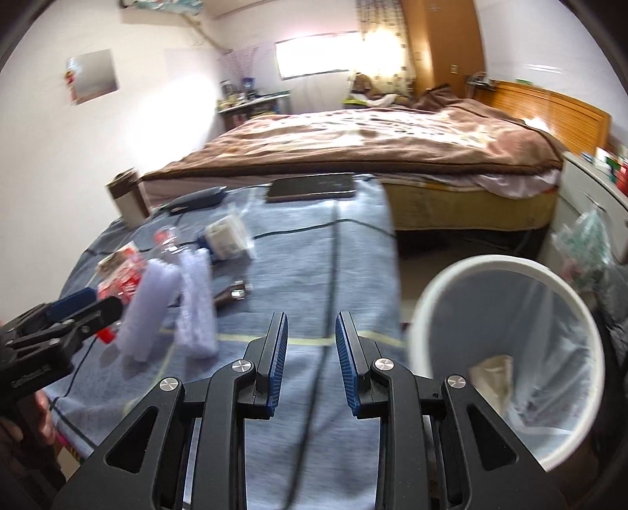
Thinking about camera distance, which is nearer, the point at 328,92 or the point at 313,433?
the point at 313,433

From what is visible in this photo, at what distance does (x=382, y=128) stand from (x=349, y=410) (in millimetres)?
1247

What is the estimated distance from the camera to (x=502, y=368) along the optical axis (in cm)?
20.5

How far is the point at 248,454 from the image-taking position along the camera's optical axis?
126 millimetres

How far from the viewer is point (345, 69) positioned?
203.5 cm

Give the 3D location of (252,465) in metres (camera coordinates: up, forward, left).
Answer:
(-0.141, 0.119, 0.038)

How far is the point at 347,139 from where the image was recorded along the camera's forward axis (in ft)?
2.971

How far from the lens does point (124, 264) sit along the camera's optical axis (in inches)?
11.30

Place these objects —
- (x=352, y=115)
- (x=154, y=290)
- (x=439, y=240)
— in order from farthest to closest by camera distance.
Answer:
1. (x=352, y=115)
2. (x=439, y=240)
3. (x=154, y=290)

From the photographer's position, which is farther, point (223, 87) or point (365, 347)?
point (223, 87)

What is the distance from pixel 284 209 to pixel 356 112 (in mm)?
1667

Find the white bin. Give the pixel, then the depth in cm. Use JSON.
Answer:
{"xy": [506, 349], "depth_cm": 23.0}

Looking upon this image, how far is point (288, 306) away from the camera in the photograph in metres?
0.228

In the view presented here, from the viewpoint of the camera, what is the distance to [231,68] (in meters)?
2.097

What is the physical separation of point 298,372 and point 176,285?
0.138 meters

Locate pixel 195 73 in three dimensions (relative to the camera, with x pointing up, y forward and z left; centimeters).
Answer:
(185.1, 166.0, 111.3)

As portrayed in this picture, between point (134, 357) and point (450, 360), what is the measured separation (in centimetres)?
36.2

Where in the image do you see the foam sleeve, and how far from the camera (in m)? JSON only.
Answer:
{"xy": [157, 309], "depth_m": 0.196}

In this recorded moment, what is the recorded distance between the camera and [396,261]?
0.921 feet
